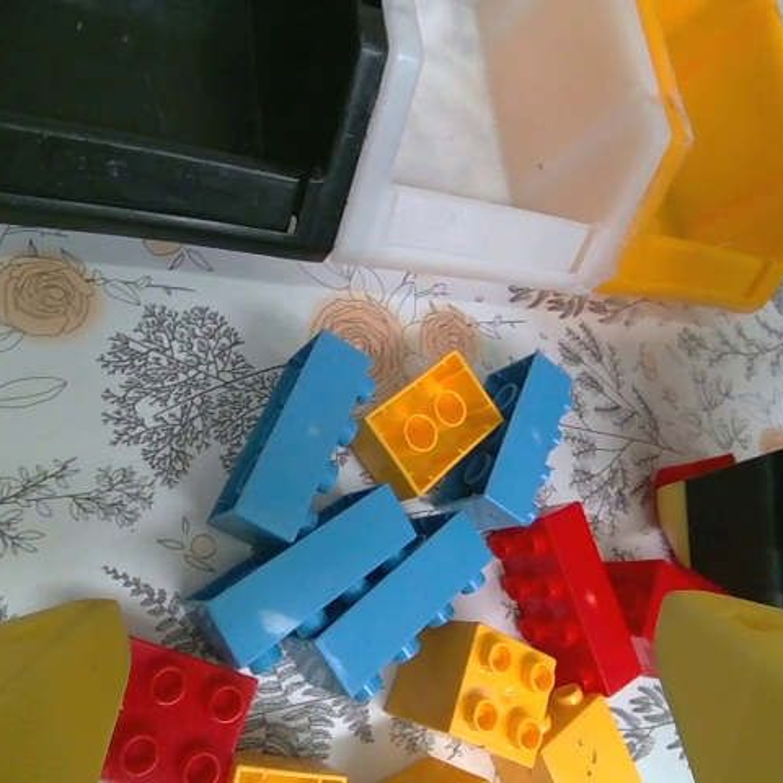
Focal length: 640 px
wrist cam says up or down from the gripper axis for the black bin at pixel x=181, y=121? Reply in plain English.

That's a move up.

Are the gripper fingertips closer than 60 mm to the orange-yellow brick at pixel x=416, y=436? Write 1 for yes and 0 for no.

0

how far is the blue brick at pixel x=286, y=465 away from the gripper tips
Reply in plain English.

Around 91 mm to the blue brick at pixel x=286, y=465.

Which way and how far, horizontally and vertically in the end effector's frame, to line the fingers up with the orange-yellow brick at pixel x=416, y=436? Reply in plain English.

Aligning the claw with the orange-yellow brick at pixel x=416, y=436 in the gripper's frame takes 10 mm to the right and 35 mm down.

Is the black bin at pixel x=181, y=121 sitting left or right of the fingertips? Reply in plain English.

The black bin at pixel x=181, y=121? left.

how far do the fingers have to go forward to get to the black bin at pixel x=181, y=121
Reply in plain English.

175 mm.

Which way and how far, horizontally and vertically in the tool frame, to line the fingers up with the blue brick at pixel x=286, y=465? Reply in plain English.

In the end effector's frame, pointing the fingers straight at the blue brick at pixel x=286, y=465 calls for a shift of 29 mm to the left and 25 mm down.

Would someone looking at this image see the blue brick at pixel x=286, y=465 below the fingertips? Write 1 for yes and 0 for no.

0.

